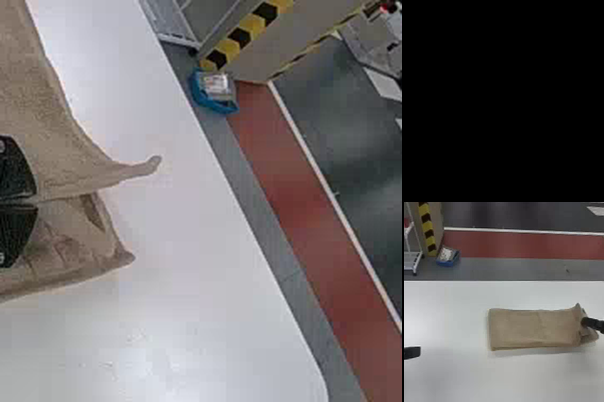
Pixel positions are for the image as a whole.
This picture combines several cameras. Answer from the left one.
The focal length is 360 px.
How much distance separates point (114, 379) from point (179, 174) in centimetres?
23.4

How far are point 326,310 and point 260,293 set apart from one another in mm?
1895

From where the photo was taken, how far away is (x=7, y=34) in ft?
1.037

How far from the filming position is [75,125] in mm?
331

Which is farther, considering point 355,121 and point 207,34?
point 355,121

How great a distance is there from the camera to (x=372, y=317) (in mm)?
2504

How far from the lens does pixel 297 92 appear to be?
3.430 meters

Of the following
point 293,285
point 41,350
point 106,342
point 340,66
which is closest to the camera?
point 41,350

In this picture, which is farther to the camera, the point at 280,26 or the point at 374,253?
the point at 374,253

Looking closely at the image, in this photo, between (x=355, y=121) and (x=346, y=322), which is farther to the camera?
(x=355, y=121)

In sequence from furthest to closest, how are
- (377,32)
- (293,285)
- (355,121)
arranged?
(377,32), (355,121), (293,285)

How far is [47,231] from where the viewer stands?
10.79 inches

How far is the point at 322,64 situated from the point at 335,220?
2.523 m

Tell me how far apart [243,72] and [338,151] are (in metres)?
1.403

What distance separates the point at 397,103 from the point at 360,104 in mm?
2366

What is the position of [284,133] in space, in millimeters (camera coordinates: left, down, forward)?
(-612, -512, 2828)

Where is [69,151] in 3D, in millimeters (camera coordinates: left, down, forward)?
(117, -44, 313)

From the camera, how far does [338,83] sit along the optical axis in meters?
4.640

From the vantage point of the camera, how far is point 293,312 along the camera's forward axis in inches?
76.35

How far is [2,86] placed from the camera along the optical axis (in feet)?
0.964

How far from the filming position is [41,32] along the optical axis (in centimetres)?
36.8

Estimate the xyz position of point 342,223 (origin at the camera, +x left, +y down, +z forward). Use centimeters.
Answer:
(-103.8, 16.8, 284.1)

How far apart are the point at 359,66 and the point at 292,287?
16.874 feet
